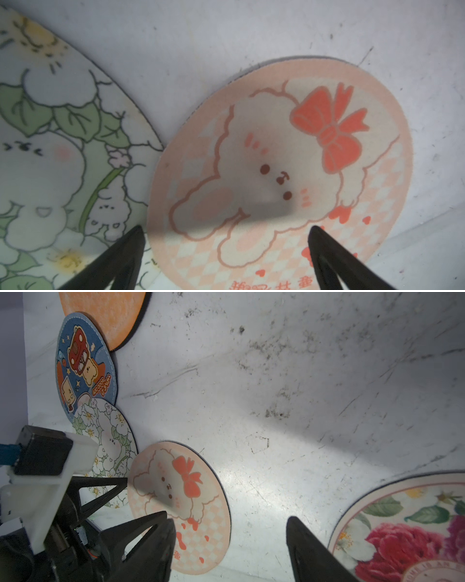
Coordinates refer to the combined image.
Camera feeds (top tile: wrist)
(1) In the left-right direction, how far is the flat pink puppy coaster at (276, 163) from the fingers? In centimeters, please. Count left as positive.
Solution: -2.7
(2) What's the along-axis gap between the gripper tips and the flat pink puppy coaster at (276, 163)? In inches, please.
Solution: 0.7
